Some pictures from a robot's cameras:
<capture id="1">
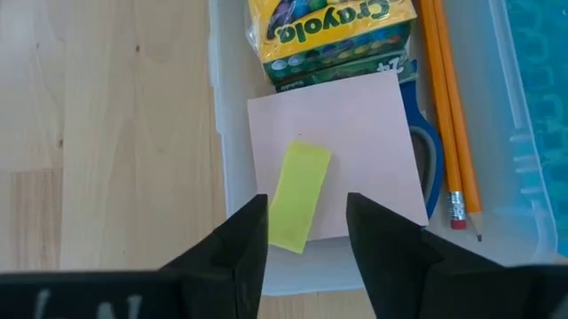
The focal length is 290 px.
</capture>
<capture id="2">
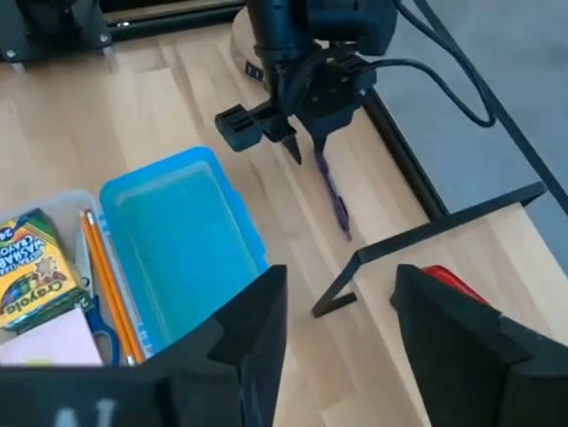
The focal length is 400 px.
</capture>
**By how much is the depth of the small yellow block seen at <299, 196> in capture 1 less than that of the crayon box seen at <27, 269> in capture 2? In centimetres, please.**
24.0

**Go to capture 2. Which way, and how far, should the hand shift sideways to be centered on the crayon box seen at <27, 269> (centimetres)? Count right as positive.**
-26.4

